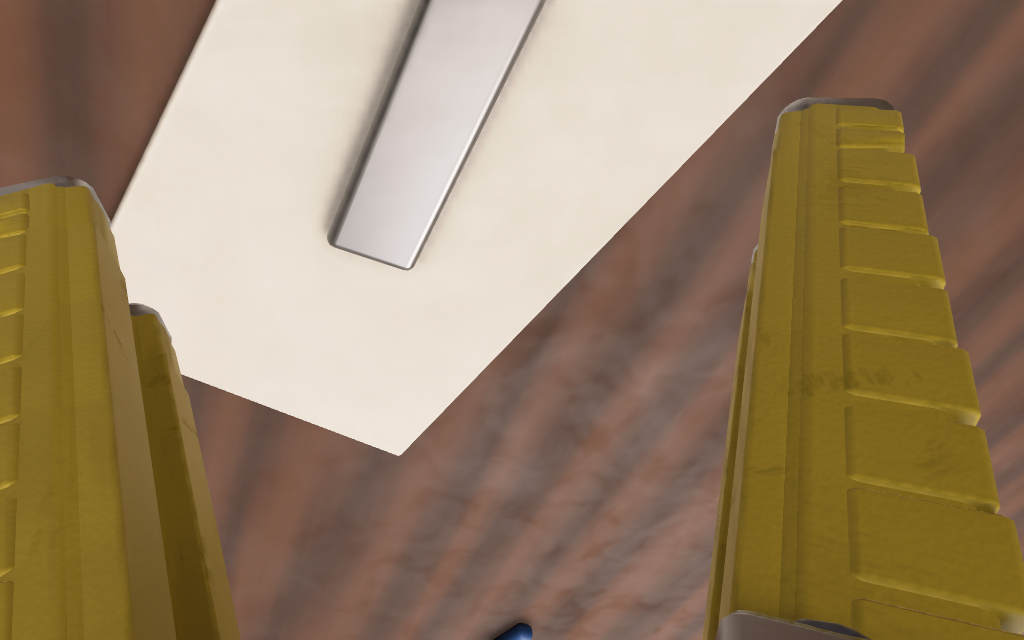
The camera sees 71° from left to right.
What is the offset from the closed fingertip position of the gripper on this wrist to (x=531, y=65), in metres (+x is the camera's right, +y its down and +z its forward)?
(0.019, -0.066, 0.093)

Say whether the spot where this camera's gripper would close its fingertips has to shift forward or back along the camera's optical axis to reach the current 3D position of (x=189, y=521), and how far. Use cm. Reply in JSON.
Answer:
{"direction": "back", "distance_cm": 3.7}

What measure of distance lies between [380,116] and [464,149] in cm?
3.0

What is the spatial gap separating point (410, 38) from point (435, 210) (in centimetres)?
6.2

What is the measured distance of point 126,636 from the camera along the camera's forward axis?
64 mm

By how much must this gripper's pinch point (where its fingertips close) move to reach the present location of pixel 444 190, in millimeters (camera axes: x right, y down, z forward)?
(-12, -29, 112)

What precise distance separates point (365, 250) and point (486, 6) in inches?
3.90

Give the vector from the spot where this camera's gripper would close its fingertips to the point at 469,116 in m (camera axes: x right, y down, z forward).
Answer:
(-0.002, -0.050, 0.094)

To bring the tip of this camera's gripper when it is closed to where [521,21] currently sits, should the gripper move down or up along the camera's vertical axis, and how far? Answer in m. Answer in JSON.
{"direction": "up", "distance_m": 0.073}

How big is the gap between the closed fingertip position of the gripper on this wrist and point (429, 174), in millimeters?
113

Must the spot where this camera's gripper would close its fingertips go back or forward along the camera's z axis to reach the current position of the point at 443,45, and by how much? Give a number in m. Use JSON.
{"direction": "forward", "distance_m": 0.078}

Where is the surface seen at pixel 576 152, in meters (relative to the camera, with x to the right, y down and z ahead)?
(0.023, -0.060, 0.261)

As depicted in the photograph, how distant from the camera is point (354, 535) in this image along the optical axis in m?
0.41

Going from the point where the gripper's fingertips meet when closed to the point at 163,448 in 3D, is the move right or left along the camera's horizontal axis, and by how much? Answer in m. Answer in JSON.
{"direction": "left", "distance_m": 0.045}

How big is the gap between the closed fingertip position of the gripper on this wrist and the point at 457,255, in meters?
0.14

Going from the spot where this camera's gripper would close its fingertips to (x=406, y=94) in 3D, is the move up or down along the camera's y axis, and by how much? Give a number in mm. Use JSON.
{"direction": "up", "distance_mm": 55}

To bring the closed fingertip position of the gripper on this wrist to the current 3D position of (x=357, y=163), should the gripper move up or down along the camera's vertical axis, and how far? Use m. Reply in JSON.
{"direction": "up", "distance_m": 0.036}

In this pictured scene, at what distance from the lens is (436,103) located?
0.773ft

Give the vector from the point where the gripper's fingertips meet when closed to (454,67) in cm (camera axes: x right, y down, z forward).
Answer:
(-0.6, -6.2, 8.3)

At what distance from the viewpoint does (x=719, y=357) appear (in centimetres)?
34.3
